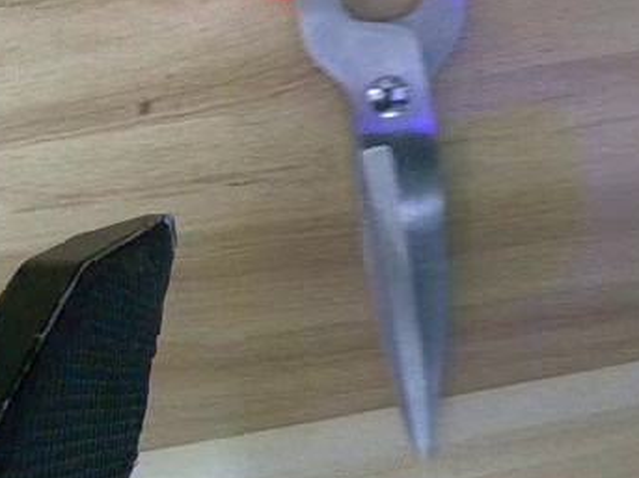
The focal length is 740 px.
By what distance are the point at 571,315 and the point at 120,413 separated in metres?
0.087

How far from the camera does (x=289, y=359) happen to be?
13.9 cm

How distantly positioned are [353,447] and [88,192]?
0.069 meters

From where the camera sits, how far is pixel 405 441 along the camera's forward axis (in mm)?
146

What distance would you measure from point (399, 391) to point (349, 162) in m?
0.045

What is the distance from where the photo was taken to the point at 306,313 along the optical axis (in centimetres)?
13.6

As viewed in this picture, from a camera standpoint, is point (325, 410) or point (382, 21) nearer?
point (382, 21)

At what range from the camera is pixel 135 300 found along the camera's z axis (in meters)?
0.092

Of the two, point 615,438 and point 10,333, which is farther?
point 615,438

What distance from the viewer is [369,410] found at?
0.470ft

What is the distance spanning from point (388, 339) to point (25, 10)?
0.085 m

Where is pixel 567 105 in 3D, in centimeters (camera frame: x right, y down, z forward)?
(4.4, -2.4, 12.6)

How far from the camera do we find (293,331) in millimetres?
138

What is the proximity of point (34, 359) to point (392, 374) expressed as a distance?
0.273ft

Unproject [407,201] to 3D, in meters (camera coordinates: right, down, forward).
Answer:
(0.015, -0.007, 0.128)

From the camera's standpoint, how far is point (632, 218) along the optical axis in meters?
0.133

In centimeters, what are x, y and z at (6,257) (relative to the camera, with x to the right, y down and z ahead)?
(-5.4, 0.3, 13.1)

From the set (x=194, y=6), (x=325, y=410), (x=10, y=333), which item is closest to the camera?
(x=10, y=333)

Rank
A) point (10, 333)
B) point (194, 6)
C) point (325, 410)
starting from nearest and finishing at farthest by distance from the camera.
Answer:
point (10, 333), point (194, 6), point (325, 410)

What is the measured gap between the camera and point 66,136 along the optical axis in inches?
4.91

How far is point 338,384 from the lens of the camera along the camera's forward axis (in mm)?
141

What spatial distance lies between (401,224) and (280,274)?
0.024 meters

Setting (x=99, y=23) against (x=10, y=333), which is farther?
(x=99, y=23)
